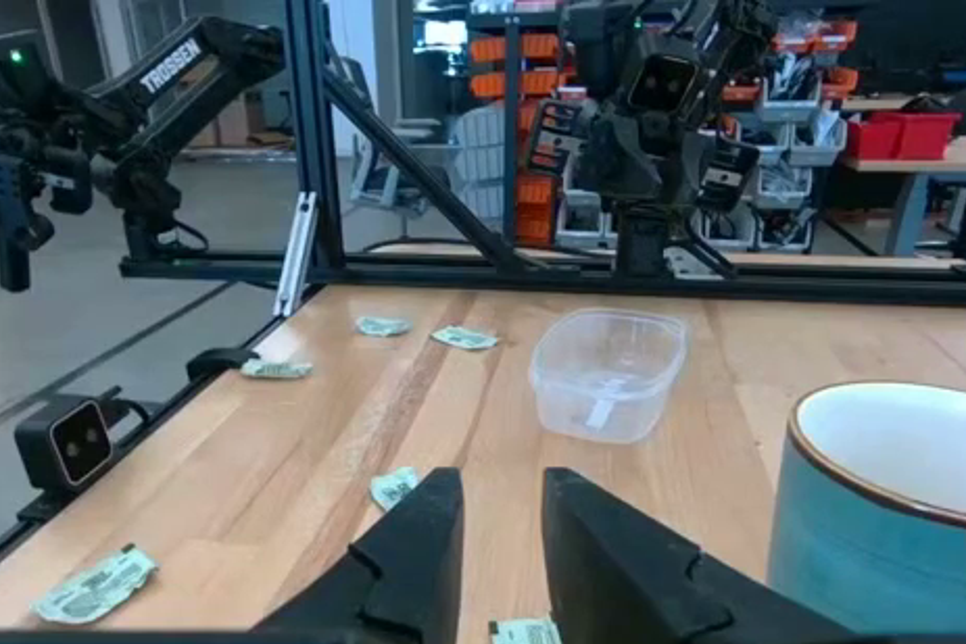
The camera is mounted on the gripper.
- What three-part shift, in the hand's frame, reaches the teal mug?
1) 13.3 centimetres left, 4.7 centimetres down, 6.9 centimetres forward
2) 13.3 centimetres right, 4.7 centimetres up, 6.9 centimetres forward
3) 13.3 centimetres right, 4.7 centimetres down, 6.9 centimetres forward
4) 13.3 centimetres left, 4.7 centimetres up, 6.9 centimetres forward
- 3) 13.3 centimetres right, 4.7 centimetres down, 6.9 centimetres forward
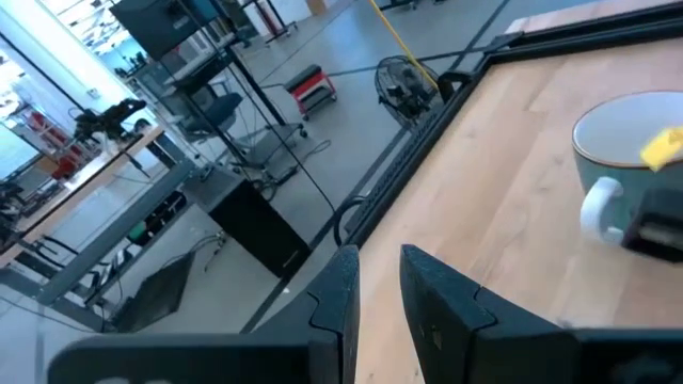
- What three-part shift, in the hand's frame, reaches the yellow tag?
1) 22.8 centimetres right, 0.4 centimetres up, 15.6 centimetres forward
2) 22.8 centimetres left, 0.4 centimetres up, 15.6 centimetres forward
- 1) 22.8 centimetres right, 0.4 centimetres up, 15.6 centimetres forward
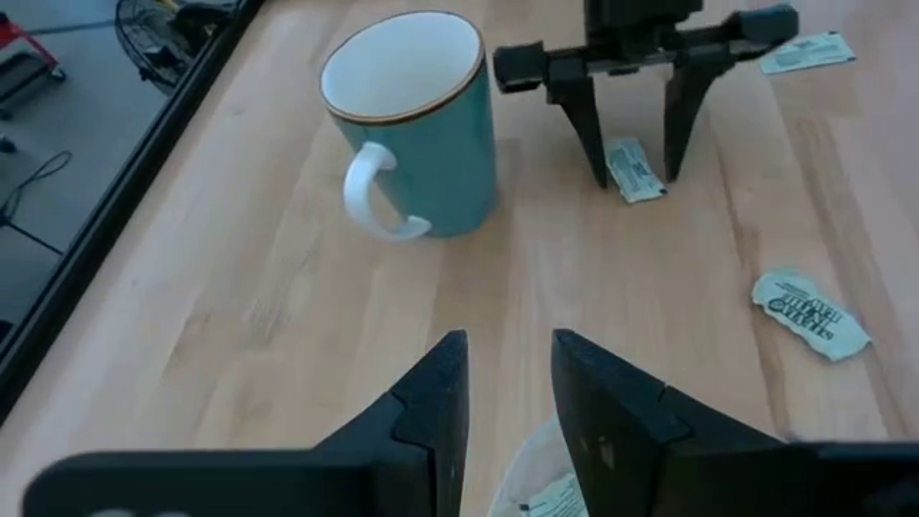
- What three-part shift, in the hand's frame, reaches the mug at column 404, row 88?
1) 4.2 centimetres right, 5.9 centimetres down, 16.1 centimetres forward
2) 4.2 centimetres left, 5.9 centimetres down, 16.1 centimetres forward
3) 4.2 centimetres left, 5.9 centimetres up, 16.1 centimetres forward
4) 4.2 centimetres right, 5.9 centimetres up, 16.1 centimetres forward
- 3) 4.2 centimetres left, 5.9 centimetres up, 16.1 centimetres forward
